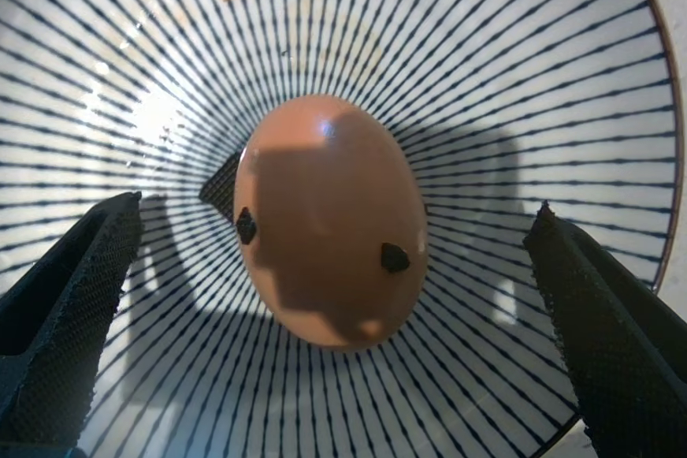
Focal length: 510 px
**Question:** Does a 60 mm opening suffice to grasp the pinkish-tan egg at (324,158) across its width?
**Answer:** yes

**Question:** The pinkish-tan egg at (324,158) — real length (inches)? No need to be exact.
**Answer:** 2 in

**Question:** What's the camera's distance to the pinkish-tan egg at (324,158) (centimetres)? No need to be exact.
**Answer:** 10 cm

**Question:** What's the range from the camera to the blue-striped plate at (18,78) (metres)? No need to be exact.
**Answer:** 0.12 m

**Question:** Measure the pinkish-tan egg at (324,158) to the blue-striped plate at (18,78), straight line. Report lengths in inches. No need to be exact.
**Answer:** 3 in

